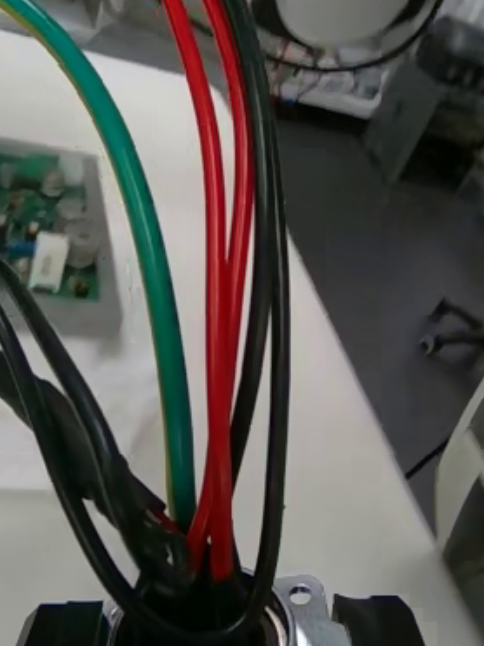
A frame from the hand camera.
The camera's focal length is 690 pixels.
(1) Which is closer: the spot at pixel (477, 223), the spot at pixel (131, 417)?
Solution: spot at pixel (131, 417)
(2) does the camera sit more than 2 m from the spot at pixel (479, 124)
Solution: Yes.
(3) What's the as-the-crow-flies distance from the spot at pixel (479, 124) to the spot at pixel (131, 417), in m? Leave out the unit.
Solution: 2.74
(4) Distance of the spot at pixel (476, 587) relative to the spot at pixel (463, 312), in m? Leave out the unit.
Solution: 1.87
